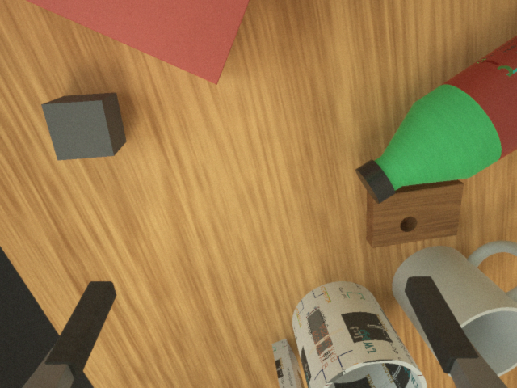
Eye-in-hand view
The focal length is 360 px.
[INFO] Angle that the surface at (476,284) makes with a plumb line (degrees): 0
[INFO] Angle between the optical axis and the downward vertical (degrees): 24
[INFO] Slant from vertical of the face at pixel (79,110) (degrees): 90
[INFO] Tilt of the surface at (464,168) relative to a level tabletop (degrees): 34
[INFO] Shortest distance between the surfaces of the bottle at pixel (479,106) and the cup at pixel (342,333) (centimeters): 9.6
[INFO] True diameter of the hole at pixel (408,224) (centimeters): 1.5
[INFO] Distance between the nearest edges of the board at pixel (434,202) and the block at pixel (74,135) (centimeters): 19.3
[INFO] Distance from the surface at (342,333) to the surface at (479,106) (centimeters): 18.5
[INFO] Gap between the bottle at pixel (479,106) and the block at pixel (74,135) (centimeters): 16.5
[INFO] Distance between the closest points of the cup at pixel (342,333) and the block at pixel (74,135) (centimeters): 20.6
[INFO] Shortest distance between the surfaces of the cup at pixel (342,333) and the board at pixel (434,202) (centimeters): 4.6
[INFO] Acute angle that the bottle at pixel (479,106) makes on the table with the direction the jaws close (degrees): 33
